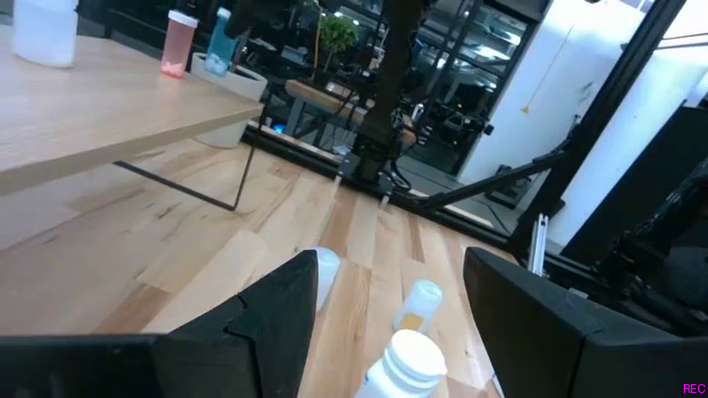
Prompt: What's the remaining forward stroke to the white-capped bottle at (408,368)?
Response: 8.0 cm

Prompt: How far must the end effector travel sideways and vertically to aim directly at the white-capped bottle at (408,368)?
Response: 2.2 cm to the right, 12.0 cm down

